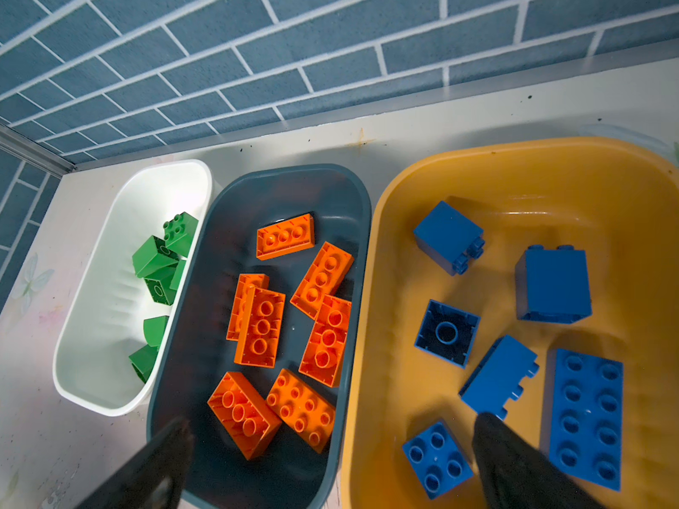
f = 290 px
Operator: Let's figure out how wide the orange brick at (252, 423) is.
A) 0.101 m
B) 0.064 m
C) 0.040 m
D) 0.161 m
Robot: C)
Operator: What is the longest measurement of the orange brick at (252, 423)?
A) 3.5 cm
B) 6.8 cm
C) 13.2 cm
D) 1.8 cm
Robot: B)
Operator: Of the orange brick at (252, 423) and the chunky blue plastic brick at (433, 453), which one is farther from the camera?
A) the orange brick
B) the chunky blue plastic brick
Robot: A)
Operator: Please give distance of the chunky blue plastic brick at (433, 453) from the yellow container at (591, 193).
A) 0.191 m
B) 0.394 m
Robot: A)
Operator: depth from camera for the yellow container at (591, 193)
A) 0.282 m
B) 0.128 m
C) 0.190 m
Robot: C)
